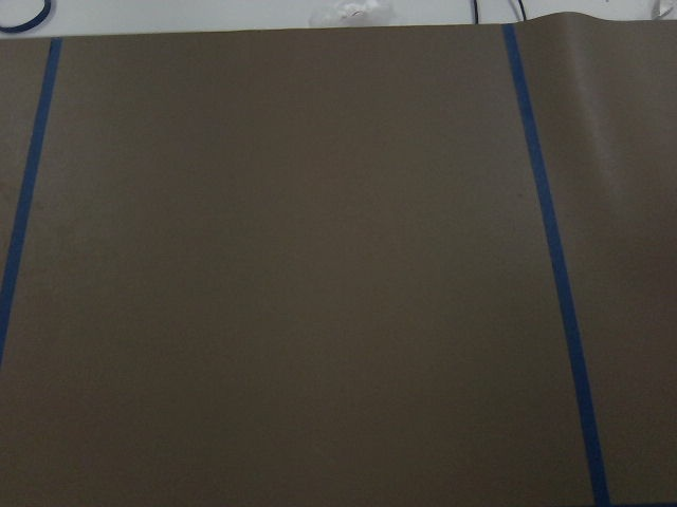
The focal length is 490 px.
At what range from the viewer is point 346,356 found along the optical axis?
13.44 inches

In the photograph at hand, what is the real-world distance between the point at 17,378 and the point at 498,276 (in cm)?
34.6

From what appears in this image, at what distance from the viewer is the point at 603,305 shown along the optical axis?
35.4cm

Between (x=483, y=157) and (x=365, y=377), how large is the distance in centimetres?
19.8

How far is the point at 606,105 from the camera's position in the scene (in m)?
0.41

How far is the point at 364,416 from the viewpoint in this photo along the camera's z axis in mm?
328

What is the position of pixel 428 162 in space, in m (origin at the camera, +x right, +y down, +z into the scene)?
(0.072, -0.075, 0.392)

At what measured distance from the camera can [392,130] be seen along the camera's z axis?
15.79 inches

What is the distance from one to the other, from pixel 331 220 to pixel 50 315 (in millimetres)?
214

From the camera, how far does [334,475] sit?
0.32 m

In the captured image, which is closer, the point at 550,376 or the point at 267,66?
the point at 550,376

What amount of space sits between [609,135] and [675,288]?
0.433 feet

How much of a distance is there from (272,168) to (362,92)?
4.03 inches

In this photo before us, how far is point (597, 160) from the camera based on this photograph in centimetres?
39.3

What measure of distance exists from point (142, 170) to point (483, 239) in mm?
271

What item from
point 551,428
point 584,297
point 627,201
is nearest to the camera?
point 551,428

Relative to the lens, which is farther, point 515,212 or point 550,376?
point 515,212

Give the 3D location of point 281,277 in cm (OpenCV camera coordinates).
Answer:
(-4.2, 1.6, 36.0)

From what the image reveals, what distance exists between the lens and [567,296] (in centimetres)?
35.6

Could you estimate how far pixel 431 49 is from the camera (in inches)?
16.85

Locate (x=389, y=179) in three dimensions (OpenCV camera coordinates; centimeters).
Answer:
(4.0, -6.0, 38.7)

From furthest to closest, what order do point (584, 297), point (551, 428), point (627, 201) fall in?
point (627, 201), point (584, 297), point (551, 428)

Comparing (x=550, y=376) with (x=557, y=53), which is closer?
(x=550, y=376)
